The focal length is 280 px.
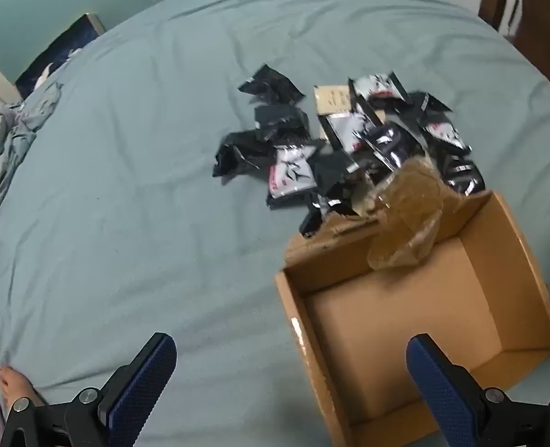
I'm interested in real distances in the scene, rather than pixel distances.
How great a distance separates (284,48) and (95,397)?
452 mm

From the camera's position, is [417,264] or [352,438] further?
[417,264]

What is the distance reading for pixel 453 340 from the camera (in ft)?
0.60

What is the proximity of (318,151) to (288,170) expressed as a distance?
3.3 cm

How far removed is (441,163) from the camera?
0.23m

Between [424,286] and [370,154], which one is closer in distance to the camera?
[424,286]

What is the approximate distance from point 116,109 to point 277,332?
0.43 meters

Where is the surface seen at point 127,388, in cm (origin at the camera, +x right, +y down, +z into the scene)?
(-4.7, 4.9, 6.7)

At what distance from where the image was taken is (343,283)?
0.728ft

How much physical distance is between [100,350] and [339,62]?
46.3cm

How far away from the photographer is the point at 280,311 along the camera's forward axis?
226 mm

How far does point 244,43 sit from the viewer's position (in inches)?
15.56

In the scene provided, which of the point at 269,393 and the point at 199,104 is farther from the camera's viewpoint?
the point at 199,104

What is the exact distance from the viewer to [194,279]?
250 mm

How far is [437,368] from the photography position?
72mm

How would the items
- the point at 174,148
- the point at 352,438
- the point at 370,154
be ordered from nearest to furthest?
1. the point at 352,438
2. the point at 370,154
3. the point at 174,148

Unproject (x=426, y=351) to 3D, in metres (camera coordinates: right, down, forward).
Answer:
(0.055, 0.045, 0.083)

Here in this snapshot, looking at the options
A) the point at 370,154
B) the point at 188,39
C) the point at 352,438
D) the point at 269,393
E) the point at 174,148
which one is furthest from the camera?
the point at 188,39

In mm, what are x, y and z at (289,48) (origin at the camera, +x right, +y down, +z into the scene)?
(17, -267, 368)

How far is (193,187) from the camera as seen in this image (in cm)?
29.0

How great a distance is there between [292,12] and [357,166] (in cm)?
41.4

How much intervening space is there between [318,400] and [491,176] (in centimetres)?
28.0

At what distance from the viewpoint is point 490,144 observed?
25.0cm
